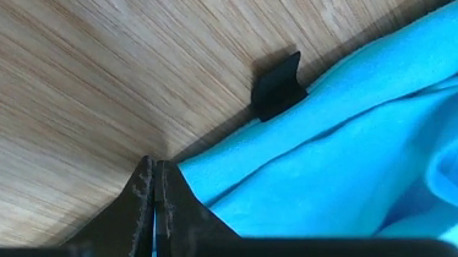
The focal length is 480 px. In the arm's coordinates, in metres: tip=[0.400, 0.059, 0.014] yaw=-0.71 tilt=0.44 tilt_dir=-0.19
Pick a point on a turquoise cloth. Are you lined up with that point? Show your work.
Turquoise cloth: at (426, 136)
Where the gripper would land: (154, 163)
Error right in the picture ≈ 0.108 m
Error up in the picture ≈ -0.015 m, ignoring height (the point only appears above the landing spot because of the viewpoint)
Picture right, in the arm's axes = (cos(yaw), sin(yaw)) = (cos(-0.71), sin(-0.71)) = (0.758, -0.652)
Picture up, in the arm's axes = (-sin(yaw), cos(yaw)) = (0.652, 0.758)
Move = error right × picture right + error up × picture up = 0.108 × (0.758, -0.652) + (-0.015) × (0.652, 0.758) = (0.072, -0.082) m
Target = tip + move = (0.400, 0.059) + (0.072, -0.082) = (0.472, -0.023) m
Distance to move = √(0.072² + (-0.082)²) = 0.109 m
Lined up (within 0.02 m)? 0.109 ≥ 0.02, so no
